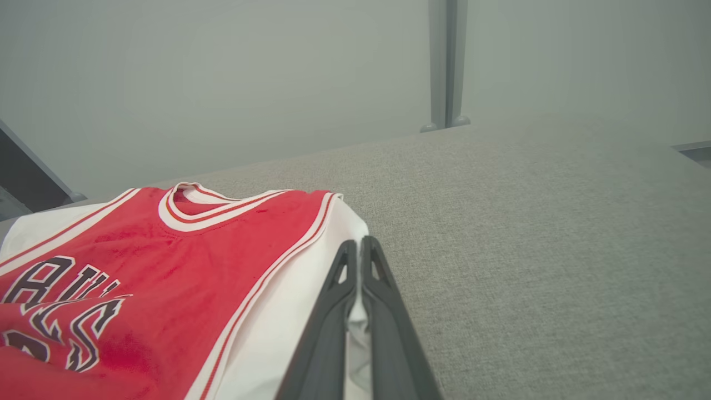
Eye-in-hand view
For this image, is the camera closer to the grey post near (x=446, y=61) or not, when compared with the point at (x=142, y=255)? No
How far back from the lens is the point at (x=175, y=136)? 58.3 cm from the camera.
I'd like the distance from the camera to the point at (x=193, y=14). 44.5 cm, roughly.
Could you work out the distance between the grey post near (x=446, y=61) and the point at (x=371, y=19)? Looks like 15.9 cm.
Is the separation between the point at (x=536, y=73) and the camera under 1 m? Yes
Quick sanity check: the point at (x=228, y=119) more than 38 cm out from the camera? Yes
